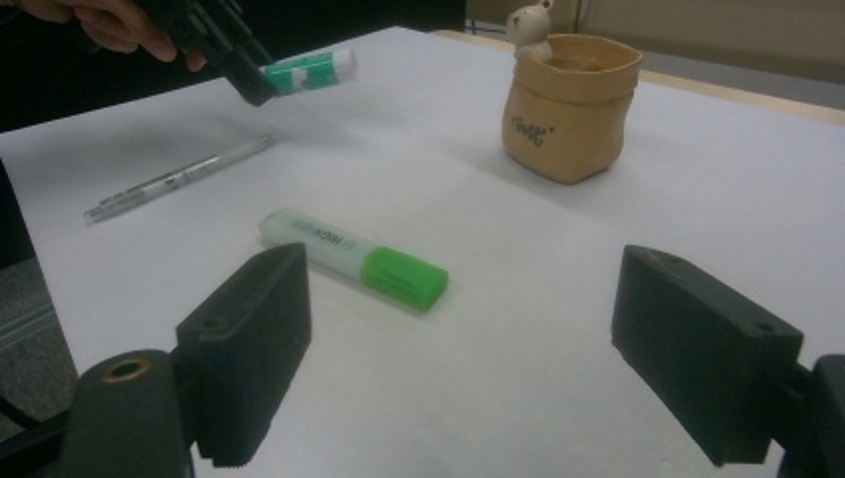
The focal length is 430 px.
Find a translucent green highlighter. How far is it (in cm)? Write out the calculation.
Location: (383, 267)
Opposite edges: (345, 274), (360, 239)
Span in pixels = sqrt((360 - 345)^2 + (274 - 239)^2) = 38 px
Actual span ≈ 2.1 cm
Depth = focal length * actual span / span in pixels = 430 * 2.1 / 38 = 23.8 cm
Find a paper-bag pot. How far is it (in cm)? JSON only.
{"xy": [570, 96], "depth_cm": 25.7}
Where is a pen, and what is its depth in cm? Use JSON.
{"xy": [138, 194], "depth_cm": 30.3}
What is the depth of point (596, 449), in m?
0.16
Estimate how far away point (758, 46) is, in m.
1.30
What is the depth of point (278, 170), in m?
0.33
